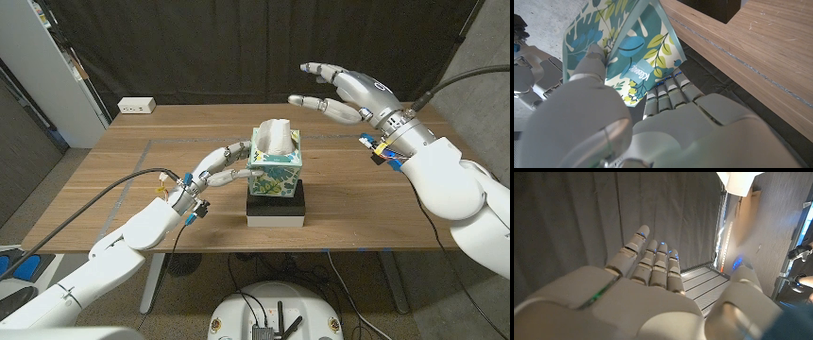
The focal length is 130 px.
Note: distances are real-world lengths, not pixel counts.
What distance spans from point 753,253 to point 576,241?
6.643ft

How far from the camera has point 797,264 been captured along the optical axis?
1274 millimetres

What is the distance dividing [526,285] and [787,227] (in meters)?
2.186

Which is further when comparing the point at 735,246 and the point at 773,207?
the point at 735,246

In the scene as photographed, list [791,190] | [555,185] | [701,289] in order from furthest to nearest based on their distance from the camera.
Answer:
[701,289]
[791,190]
[555,185]

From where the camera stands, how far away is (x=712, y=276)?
2.238 meters

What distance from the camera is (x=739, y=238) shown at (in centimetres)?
190.2

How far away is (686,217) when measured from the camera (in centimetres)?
86.2

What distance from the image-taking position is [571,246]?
59.8cm

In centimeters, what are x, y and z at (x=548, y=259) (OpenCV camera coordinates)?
(-44.2, 1.3, 57.3)

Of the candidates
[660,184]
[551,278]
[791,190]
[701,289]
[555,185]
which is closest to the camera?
[555,185]

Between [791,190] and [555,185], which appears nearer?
[555,185]

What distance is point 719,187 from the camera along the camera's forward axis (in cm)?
94.0

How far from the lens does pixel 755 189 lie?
5.282ft

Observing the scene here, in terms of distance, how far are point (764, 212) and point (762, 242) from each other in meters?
0.364

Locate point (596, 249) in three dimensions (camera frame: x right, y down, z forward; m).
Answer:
(-0.302, -0.027, 0.649)

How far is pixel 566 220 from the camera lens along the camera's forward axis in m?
0.564

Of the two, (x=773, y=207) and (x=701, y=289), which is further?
(x=701, y=289)

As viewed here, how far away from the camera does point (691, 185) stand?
2.658 ft

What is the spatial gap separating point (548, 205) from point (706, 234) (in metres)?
0.903

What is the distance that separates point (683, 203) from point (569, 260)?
2.131 ft

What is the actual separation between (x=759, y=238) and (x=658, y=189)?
165.3 centimetres

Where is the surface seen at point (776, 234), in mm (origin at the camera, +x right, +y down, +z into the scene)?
(1423, -249, 1484)
